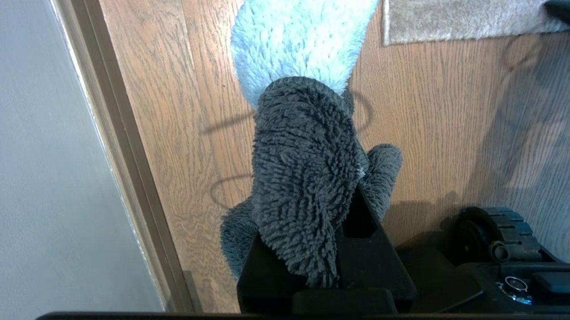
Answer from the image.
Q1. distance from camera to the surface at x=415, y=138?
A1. 48.9 centimetres

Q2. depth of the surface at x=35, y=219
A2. 31.1 centimetres

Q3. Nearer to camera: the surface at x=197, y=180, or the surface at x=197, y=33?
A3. The surface at x=197, y=33

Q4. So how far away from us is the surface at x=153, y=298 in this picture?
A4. 53.0 centimetres

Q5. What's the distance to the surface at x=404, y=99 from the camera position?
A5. 46.2 centimetres

